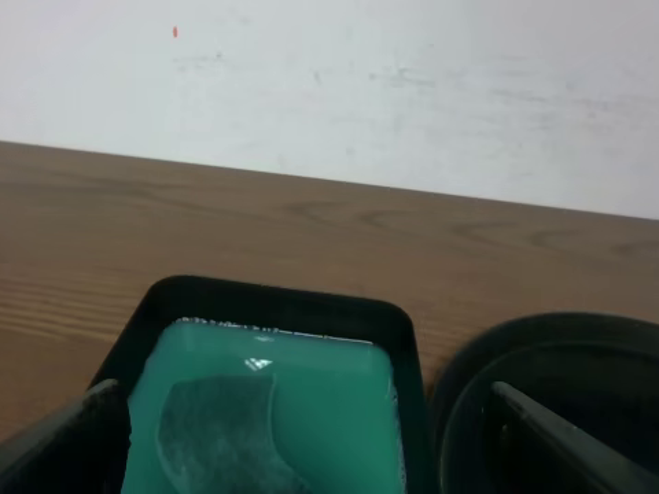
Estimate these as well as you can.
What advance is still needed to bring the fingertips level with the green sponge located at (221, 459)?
3.3 inches
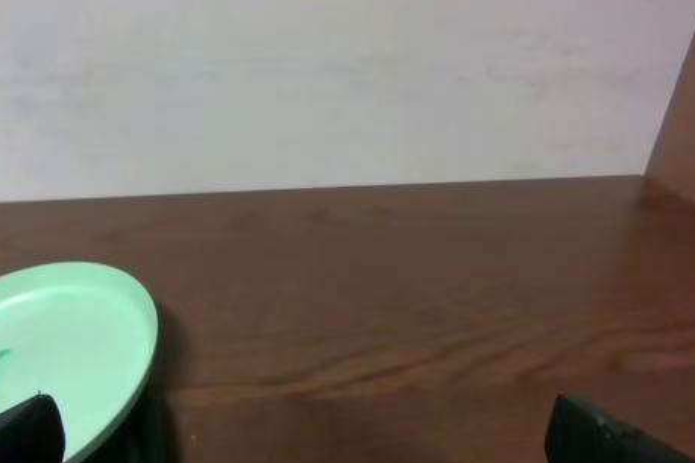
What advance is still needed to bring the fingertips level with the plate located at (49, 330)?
8.5 inches
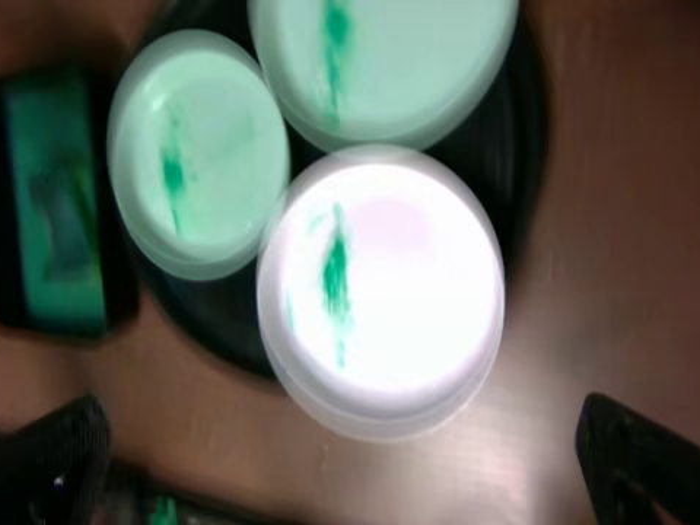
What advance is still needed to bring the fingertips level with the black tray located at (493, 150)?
8.9 inches
